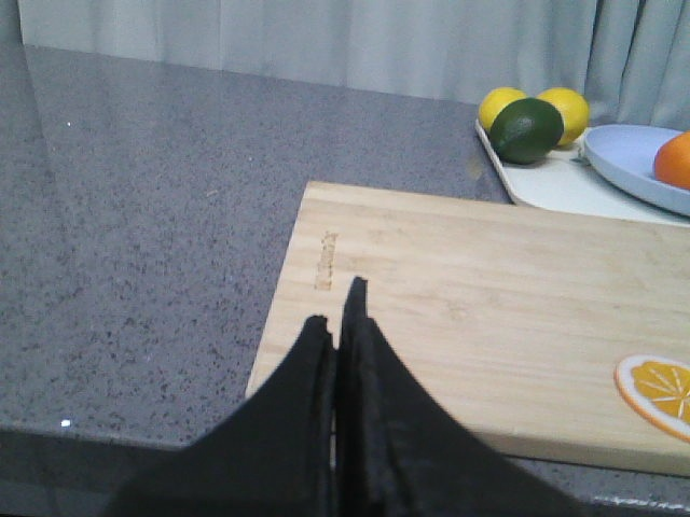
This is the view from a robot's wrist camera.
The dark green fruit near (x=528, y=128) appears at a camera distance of 53.6 centimetres.
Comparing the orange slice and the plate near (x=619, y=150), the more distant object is the plate.
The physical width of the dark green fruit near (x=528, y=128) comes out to 7.1 centimetres.
